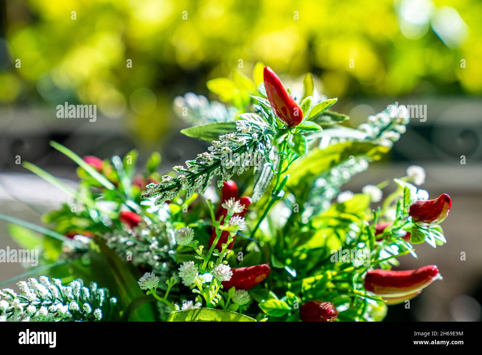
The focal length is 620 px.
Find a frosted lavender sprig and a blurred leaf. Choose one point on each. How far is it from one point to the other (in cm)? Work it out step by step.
Frosted lavender sprig: at (217, 160), depth ≈ 31.4 cm
Blurred leaf: at (207, 316), depth ≈ 34.0 cm
Gap across the image ≈ 8.4 cm
Depth gap = 34.0 - 31.4 = 2.6 cm
Straight-line distance = sqrt(gap across the image^2 + depth gap^2) = sqrt(8.4^2 + 2.6^2) = 8.8 cm
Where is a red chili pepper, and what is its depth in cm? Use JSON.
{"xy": [400, 280], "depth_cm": 36.7}
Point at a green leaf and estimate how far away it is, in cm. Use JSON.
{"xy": [332, 159], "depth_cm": 41.7}
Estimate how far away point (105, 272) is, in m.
0.41
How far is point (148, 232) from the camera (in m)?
0.39
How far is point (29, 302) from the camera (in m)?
0.33
